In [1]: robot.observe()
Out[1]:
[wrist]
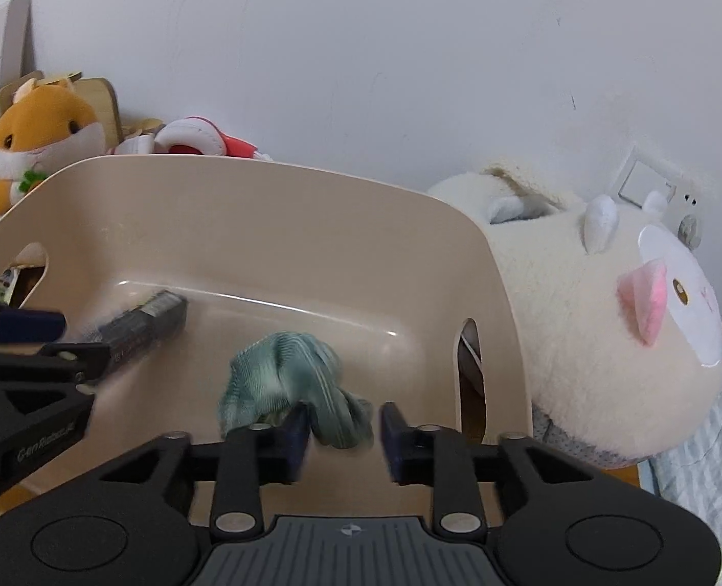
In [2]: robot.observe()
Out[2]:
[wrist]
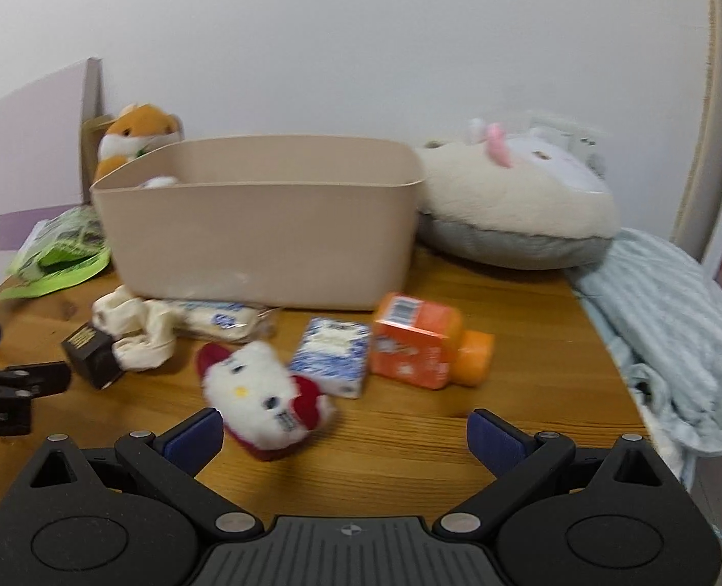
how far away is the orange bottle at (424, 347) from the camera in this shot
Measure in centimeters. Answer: Roughly 23.4 cm.
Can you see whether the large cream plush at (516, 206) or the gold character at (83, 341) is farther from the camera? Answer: The large cream plush, by depth.
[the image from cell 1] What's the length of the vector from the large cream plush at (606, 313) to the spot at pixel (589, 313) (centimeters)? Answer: Close to 1.0 cm.
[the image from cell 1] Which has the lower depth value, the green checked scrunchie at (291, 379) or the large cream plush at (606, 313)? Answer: The green checked scrunchie sits closer.
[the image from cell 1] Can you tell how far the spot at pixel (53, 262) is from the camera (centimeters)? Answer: Its depth is about 20.7 cm.
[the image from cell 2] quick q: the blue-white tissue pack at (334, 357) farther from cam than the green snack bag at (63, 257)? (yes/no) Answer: No.
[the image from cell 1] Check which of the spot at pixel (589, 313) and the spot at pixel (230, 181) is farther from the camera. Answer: The spot at pixel (230, 181).
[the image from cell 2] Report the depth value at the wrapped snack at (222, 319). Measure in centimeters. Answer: It's about 27.7 cm away.
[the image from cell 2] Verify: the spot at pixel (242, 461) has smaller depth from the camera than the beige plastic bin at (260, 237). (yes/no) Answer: Yes.
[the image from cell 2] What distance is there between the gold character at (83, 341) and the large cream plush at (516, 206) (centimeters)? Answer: The distance is about 37.9 cm.
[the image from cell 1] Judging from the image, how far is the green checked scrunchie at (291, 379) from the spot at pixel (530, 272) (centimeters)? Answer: The distance is about 14.8 cm.
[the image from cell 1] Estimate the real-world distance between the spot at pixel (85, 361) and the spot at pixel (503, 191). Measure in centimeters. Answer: Around 32.9 cm.
